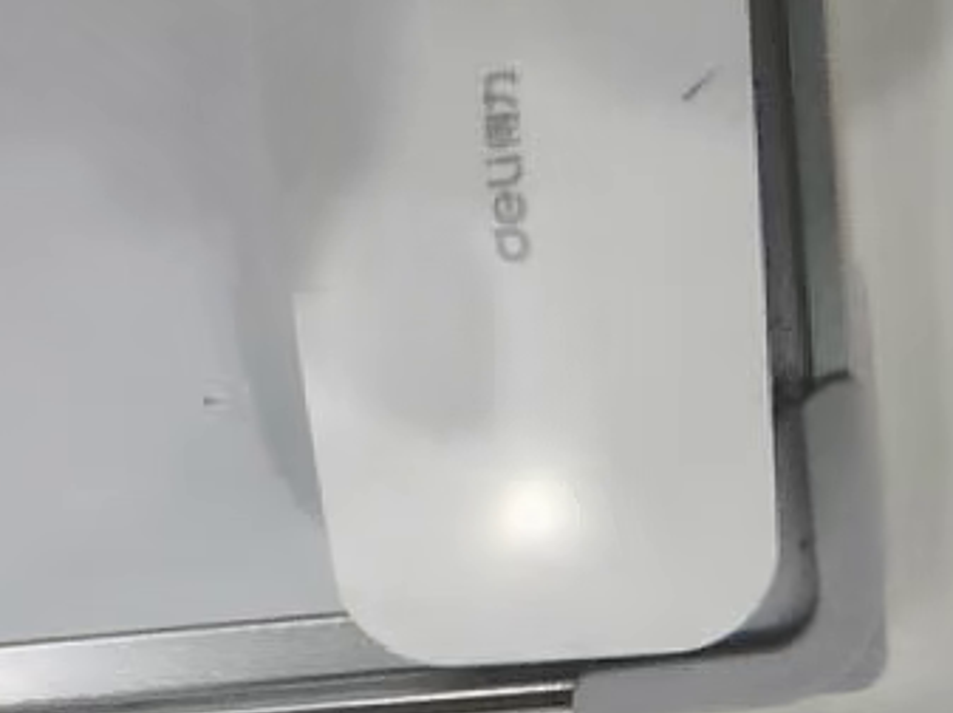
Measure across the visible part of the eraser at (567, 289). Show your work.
Actual span ~ 6.0 cm
Edge pixels: (292, 301), (764, 282)
Span in pixels = sqrt((764 - 292)**2 + (301 - 282)**2) = 472 px
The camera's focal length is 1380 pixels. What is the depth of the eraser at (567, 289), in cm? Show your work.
Depth = focal length * actual span / span in pixels = 1380 * 6.0 / 472 = 17.5 cm
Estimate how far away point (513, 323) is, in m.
0.178
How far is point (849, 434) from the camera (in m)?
0.200
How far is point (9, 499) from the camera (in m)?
0.227
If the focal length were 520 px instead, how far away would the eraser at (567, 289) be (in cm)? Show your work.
Depth = focal length * actual span / span in pixels = 520 * 6.0 / 472 = 6.6 cm
